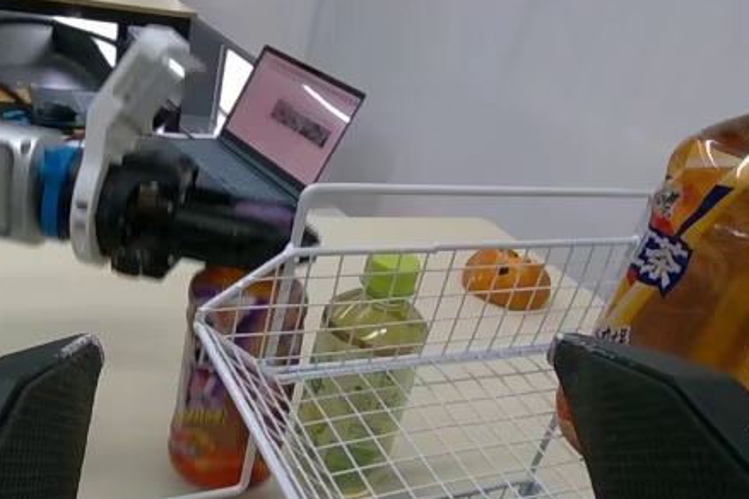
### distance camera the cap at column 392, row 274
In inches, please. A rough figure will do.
13 inches.

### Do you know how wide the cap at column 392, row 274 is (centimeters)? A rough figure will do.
3 centimeters.

